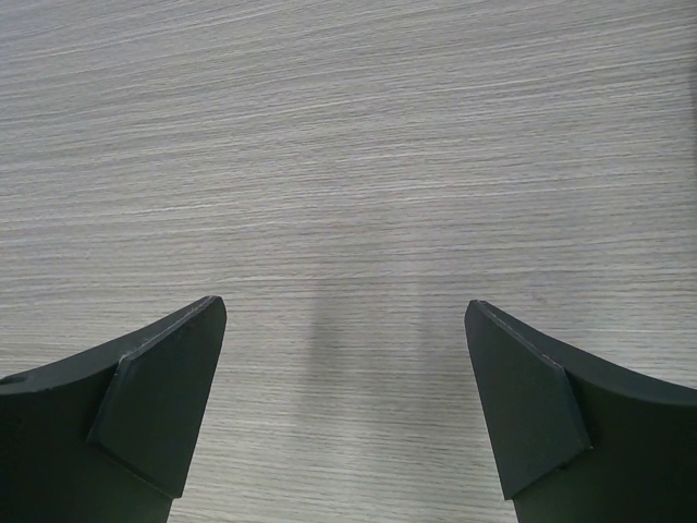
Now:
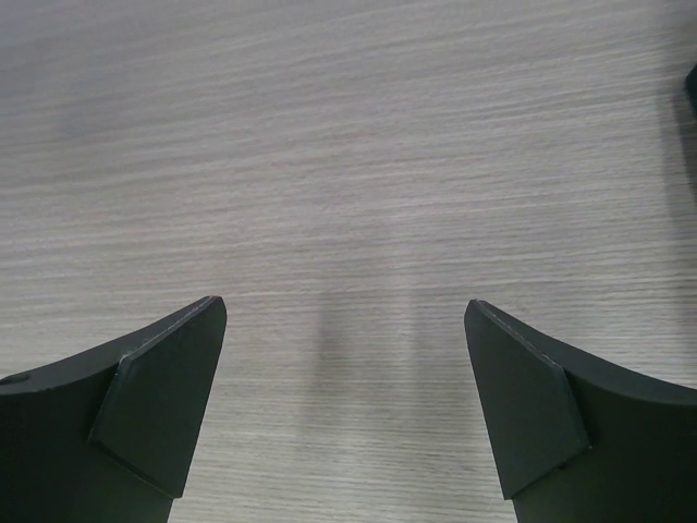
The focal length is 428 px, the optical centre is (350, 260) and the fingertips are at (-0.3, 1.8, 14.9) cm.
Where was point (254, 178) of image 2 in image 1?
[258, 157]
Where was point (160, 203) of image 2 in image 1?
[160, 181]
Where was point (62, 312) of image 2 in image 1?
[59, 293]
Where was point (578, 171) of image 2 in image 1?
[602, 154]
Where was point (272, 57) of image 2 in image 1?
[278, 29]
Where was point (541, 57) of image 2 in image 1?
[566, 30]
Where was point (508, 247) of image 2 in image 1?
[524, 234]
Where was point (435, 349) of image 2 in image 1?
[444, 339]
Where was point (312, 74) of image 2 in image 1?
[320, 48]
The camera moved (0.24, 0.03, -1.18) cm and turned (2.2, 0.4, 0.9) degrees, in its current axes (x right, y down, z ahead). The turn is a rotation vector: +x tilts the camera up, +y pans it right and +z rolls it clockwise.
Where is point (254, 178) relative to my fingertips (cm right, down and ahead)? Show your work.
Match in image 1: (258, 157)
Lens distortion: small
Without the rotation = (258, 157) rotated by (-2.2, -0.4, -0.9) degrees = (254, 176)
Shift in y = 176 - 178 = -2 px, too small to triangulate
Depth by eye ≈ 30.1 cm
Right of the camera = (x - centre x) × depth / focal length = (254 - 350) × 30.1 / 428 = -6.8 cm
Down from the camera = (y - centre y) × depth / focal length = (178 - 260) × 30.1 / 428 = -5.8 cm
Offset = (right, down, depth) - fingertips = (-6.8, -5.8, 30.1) - (-0.3, 1.8, 14.9) = (-6.5, -7.6, 15.2) cm
Between the fingers? no
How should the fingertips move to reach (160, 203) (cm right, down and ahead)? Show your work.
Match in image 1: (160, 181)
Lens distortion: small
Without the rotation = (160, 181) rotated by (-2.2, -0.4, -0.9) degrees = (157, 201)
Shift in x = 157 - 160 = -3 px, too small to triangulate
Depth by eye ≈ 31.5 cm
Right of the camera ≈ -14.1 cm
Down from the camera ≈ -4.3 cm
Offset = (right, down, depth) - fingertips = (-14.1, -4.3, 31.5) - (-0.3, 1.8, 14.9) = (-13.8, -6.1, 16.6) cm
Between the fingers? no
